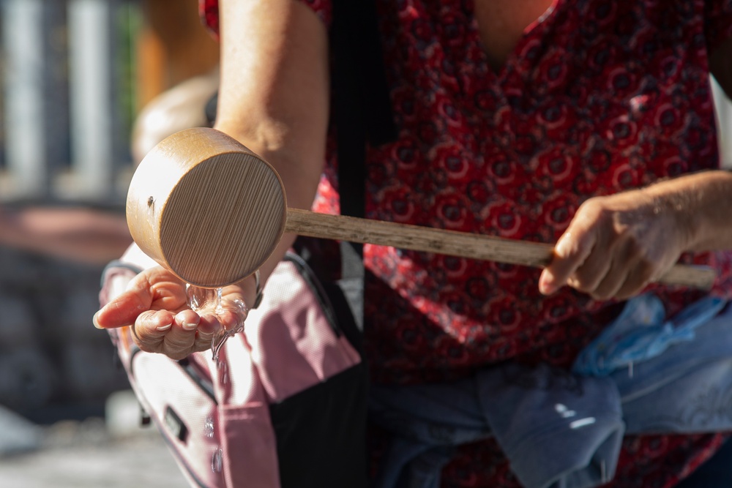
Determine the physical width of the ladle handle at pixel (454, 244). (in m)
0.016 m.
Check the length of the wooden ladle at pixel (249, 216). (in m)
0.346 m.
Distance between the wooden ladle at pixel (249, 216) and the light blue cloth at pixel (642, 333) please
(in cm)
37.4 cm.
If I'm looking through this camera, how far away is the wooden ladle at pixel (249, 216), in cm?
76.9 cm.
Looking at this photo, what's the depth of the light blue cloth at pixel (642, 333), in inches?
39.3 in.
